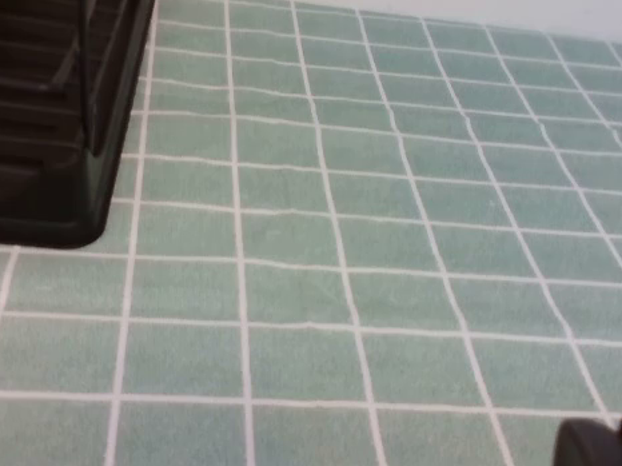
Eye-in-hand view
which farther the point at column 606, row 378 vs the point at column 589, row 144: the point at column 589, row 144
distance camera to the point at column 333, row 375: 26.3 centimeters
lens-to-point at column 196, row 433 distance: 23.8 centimeters
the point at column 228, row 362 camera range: 26.0 centimeters
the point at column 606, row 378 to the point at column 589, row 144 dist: 14.8 centimeters
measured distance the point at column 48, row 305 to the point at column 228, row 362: 6.3 centimeters
